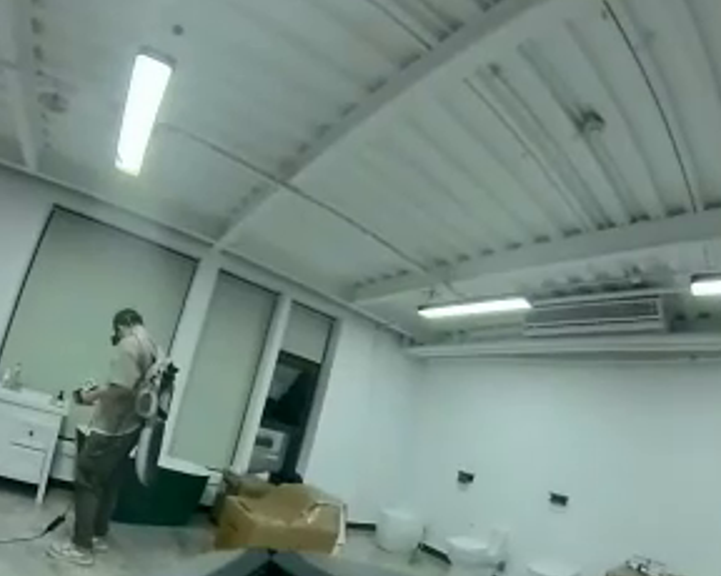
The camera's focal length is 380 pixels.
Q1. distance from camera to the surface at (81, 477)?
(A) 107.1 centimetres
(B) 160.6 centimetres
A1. B

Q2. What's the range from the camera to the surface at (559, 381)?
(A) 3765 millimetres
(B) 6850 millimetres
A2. A

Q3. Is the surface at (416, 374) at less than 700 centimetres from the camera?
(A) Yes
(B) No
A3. A

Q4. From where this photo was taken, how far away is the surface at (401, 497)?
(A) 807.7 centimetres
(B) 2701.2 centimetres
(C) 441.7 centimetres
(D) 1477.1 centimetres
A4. C

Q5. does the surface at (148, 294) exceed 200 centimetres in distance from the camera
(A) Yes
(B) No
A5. A

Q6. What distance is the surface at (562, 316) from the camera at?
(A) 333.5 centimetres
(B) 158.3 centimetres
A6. A

